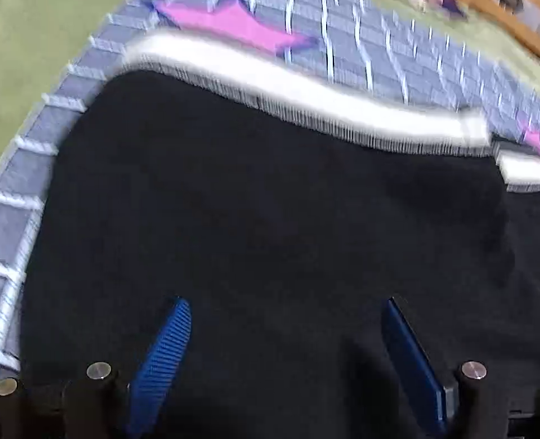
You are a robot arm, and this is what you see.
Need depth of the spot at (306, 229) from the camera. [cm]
17.3

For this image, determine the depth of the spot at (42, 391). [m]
0.065

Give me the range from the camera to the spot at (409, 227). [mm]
193

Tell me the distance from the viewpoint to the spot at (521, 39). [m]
0.950

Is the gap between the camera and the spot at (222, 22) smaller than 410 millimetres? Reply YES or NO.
YES.

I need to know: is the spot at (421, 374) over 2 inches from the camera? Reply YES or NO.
YES.

